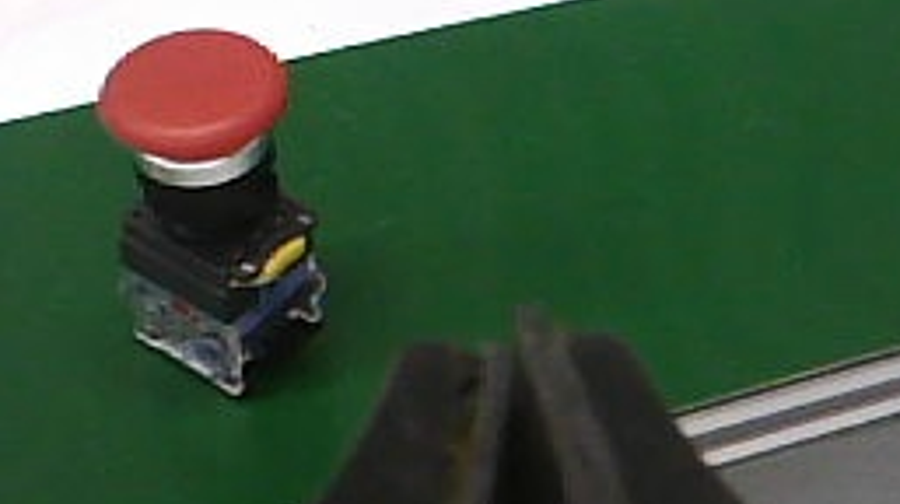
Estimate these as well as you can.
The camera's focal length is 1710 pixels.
Question: Does the width of the red button @ x=190, y=99 exceed 7 centimeters?
A: Yes
B: No
Answer: B

Question: Give the horizontal direction the red button @ x=190, y=99 has to move in to be centred in the image.
A: left
B: right
Answer: B

